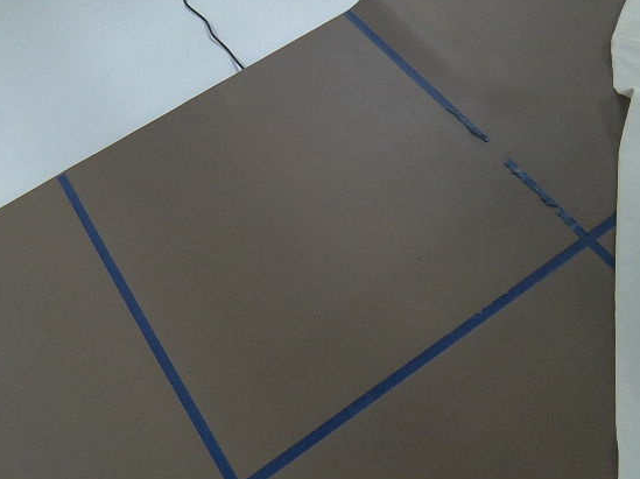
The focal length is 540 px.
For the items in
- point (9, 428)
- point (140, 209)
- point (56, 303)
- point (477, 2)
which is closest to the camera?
point (9, 428)

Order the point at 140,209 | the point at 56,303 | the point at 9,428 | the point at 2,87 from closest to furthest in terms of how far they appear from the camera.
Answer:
the point at 9,428
the point at 56,303
the point at 140,209
the point at 2,87

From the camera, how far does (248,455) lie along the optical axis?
1.514 feet

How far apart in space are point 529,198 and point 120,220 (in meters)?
0.426

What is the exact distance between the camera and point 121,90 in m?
0.782

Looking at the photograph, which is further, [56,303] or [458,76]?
[458,76]

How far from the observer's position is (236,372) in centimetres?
49.4

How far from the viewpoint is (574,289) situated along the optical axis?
0.510m

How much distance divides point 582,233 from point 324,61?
1.141 feet

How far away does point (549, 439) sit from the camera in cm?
45.2

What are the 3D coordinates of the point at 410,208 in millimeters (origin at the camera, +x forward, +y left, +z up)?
(560, -93, 32)

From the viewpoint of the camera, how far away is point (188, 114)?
63.5cm

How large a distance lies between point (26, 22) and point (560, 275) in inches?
34.11

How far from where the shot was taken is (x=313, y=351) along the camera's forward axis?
0.499m

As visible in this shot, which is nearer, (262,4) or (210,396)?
(210,396)

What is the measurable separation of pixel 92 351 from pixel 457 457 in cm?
34.7

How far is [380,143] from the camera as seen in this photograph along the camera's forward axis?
1.965 ft

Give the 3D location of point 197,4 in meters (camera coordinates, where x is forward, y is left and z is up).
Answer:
(0.874, 0.196, 0.376)

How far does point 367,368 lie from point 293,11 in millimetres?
602

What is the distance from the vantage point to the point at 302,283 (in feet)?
1.740

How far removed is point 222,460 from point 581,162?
45.9 centimetres

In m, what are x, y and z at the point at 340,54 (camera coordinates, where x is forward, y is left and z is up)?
(0.662, -0.025, 0.223)

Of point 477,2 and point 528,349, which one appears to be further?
point 477,2
